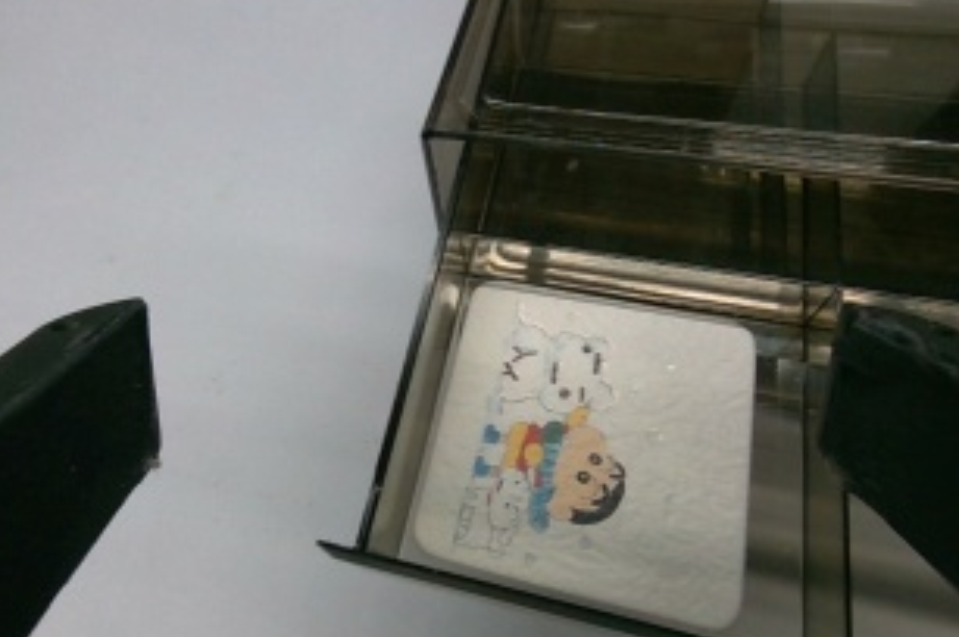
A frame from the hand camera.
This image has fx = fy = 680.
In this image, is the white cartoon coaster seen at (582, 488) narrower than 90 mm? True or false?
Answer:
True
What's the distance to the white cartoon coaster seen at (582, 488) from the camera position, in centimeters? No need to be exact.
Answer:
Around 12 cm
